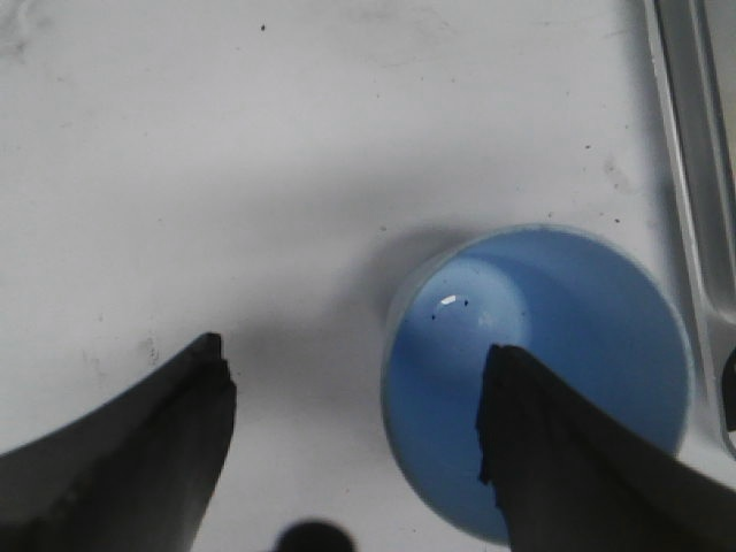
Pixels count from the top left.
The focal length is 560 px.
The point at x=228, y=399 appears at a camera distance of 0.115 m.
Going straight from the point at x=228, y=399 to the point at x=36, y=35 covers 0.168 m.
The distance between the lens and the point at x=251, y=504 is 0.211 m.
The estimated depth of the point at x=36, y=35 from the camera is 0.205 m.
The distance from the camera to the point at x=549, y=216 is 0.218 m.
